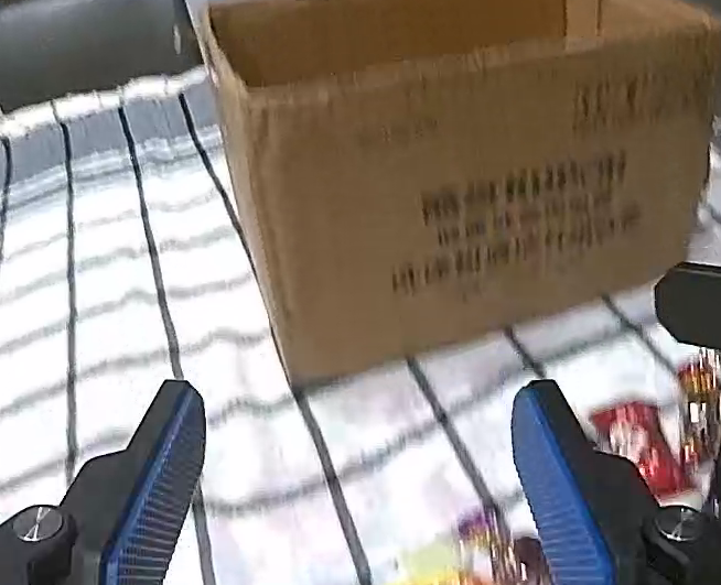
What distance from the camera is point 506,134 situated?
264 mm

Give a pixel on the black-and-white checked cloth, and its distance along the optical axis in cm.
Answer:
(58, 267), 42.2 cm

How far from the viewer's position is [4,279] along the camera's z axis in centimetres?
41.4

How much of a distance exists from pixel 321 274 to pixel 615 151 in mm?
143

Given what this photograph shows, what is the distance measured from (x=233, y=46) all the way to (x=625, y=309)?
256 millimetres

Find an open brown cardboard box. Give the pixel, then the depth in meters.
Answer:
[466, 179], 0.272 meters

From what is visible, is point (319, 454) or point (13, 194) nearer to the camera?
point (319, 454)

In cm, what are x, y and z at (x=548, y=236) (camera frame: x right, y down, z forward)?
(8.7, -2.5, 30.7)

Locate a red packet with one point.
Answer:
(632,443)

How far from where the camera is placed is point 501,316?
33.2 centimetres

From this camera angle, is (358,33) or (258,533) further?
(358,33)

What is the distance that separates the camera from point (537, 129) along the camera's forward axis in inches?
10.49

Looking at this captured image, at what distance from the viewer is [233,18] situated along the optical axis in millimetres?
337

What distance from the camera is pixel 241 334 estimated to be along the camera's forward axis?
359 millimetres

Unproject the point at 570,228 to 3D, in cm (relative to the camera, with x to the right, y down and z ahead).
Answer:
(9.9, -2.9, 30.8)

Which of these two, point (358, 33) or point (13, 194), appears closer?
point (358, 33)

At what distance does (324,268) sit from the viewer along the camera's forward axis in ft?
0.92

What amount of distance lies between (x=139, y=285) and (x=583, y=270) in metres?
0.26

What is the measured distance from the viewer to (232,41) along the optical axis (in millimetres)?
345

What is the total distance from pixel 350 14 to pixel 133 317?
0.21 meters
